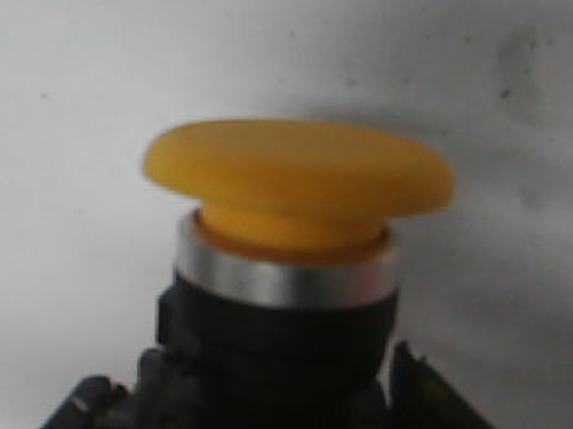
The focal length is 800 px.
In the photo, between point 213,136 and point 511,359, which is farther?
point 511,359

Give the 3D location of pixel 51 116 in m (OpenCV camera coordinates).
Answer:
(-0.047, -0.019, 0.157)

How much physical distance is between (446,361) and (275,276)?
0.076 m

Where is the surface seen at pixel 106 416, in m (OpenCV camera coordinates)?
(-0.022, 0.025, 0.098)

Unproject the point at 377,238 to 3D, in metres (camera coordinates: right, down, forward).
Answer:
(0.011, 0.003, 0.102)

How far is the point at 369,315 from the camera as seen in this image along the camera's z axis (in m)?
0.096

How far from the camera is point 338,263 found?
0.093 m

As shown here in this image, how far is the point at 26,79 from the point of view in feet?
0.513

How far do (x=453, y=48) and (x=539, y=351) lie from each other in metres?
0.059

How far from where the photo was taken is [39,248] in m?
0.163

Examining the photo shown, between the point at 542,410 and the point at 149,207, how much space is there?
0.085 meters

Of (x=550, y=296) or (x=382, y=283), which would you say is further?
(x=550, y=296)

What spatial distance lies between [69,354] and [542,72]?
108 millimetres

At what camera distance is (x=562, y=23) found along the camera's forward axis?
14.2 cm

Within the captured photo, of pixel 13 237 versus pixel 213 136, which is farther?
pixel 13 237

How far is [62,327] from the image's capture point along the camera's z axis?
166 millimetres

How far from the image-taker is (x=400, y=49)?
146 millimetres

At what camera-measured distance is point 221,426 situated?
97 mm

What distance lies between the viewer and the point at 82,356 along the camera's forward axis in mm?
167

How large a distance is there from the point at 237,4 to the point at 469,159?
5.1 centimetres
